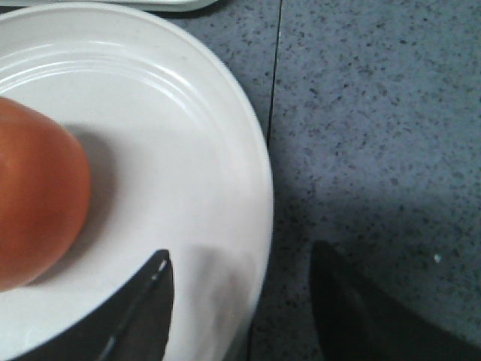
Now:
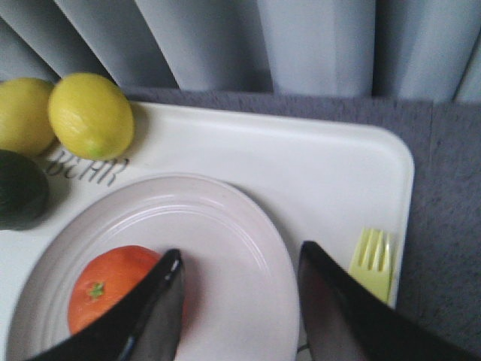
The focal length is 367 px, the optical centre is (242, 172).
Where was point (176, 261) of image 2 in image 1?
on the gripper
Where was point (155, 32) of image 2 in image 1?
out of view
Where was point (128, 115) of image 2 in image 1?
out of view
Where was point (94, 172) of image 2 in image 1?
out of view
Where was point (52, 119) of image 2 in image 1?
out of view
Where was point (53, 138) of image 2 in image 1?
out of view
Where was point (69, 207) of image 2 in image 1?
out of view
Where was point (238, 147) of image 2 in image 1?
out of view
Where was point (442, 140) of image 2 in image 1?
out of view
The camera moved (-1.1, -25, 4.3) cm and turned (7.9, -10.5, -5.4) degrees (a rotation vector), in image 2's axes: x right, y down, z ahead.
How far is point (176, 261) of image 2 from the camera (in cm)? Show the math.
In image 1: it moves with the camera, so can't triangulate
Estimated depth ~ 10.3 cm
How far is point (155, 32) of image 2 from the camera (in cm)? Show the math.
In image 1: out of view, so can't triangulate
Estimated depth ~ 30.1 cm
